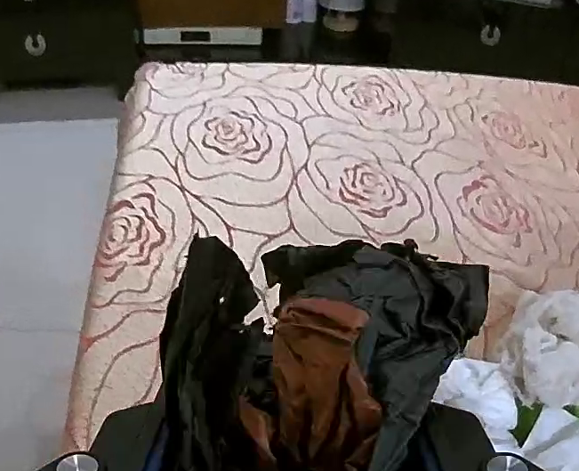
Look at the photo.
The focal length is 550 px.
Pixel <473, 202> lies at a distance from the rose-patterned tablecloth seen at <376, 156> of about 86mm.
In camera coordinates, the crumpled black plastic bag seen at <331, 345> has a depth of 90mm.
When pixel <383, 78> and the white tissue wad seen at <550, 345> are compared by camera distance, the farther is pixel <383, 78>.
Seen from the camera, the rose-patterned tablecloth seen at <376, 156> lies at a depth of 428mm.
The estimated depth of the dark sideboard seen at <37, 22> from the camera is 1142mm.
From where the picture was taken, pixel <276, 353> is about 94mm away.
